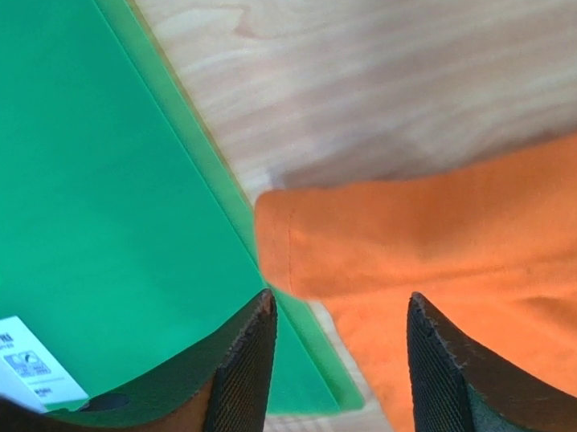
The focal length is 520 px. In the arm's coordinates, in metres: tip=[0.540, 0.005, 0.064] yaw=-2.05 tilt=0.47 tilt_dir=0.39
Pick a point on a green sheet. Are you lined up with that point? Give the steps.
Green sheet: at (3, 154)
Going straight down, the gripper lands at: (371, 249)
Offset right in the image ≈ -0.184 m
Offset up in the image ≈ -0.004 m
Image right, in the arm's axes = (cos(yaw), sin(yaw)) = (cos(-2.05), sin(-2.05)) = (-0.461, -0.887)
Image up, in the arm's axes = (-sin(yaw), cos(yaw)) = (0.887, -0.461)
Move = offset right * image right + offset up * image up = -0.184 * (-0.461, -0.887) + (-0.004) * (0.887, -0.461) = (0.081, 0.165) m
Target = tip + move = (0.540, 0.005) + (0.081, 0.165) = (0.621, 0.170) m
Length of the move = sqrt(0.081^2 + 0.165^2) = 0.184 m
Lined up (within 0.02 m)? 0.184 >= 0.02, so no
